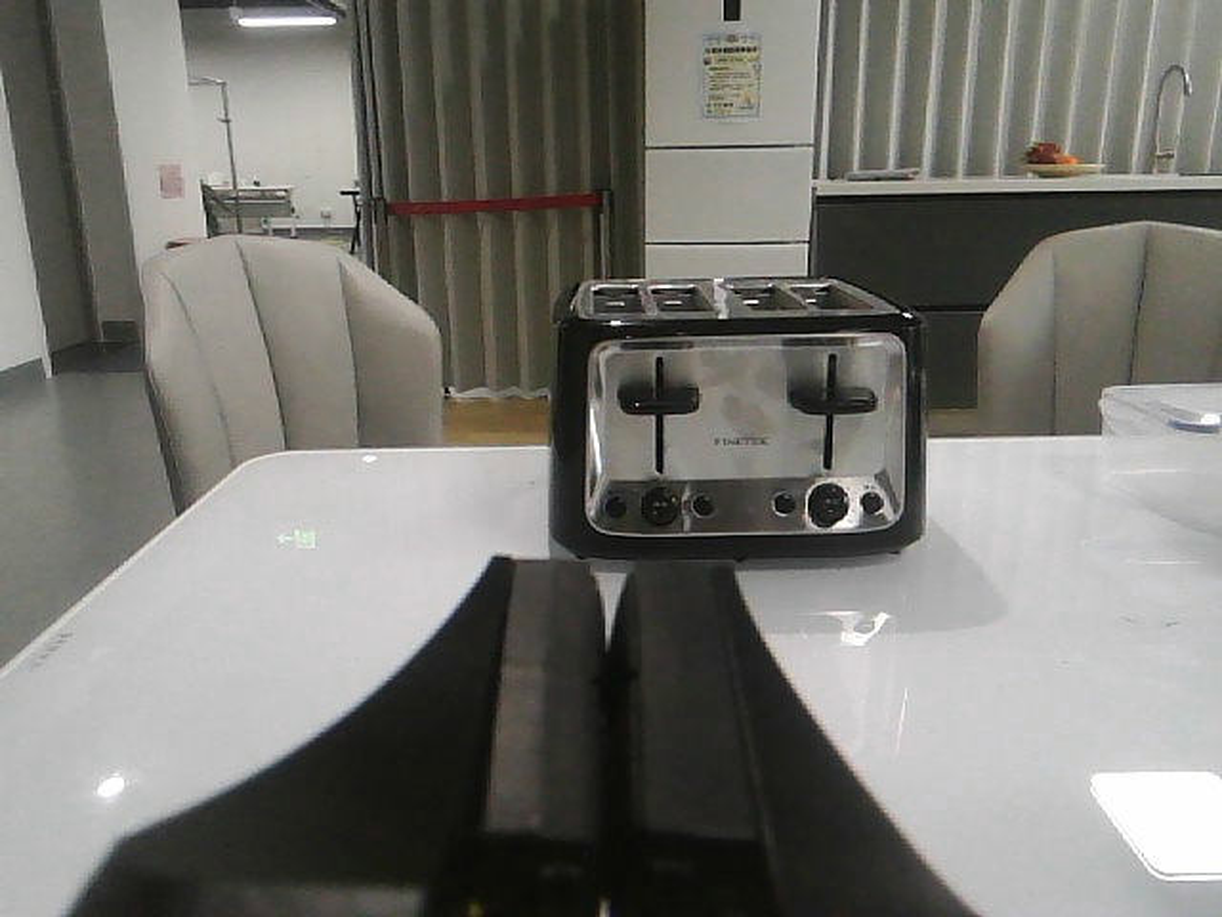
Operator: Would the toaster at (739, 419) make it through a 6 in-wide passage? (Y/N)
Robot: N.
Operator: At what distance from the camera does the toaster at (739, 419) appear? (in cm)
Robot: Around 63.0 cm.
